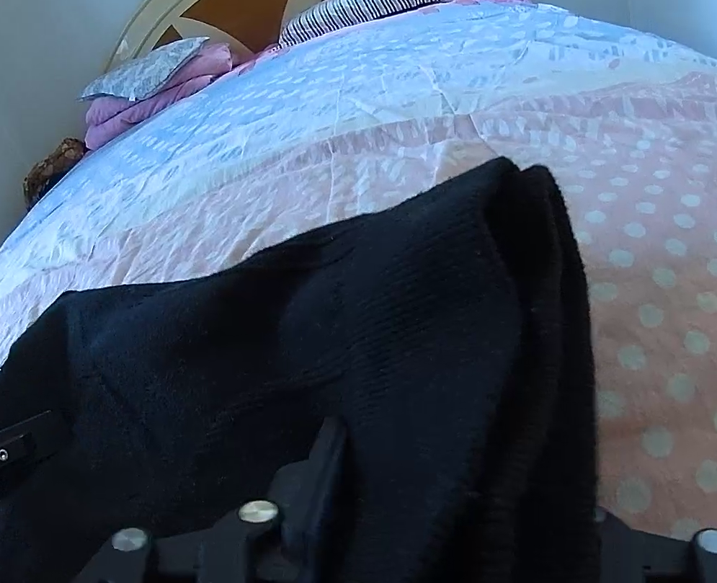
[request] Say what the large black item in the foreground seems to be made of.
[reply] It seems to be made of soft, ribbed knit fabric.
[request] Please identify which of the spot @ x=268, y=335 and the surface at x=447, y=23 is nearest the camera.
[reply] spot @ x=268, y=335
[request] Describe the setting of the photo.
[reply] It looks like a bedroom, with a bed covered in pink, white and blue patterned bedding.
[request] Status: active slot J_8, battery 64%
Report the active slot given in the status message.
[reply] J_8
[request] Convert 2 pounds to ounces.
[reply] 2 pounds is equal to 32 ounces.
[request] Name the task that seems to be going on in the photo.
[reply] Handling or folding a garment
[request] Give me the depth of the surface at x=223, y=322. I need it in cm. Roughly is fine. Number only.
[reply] 15
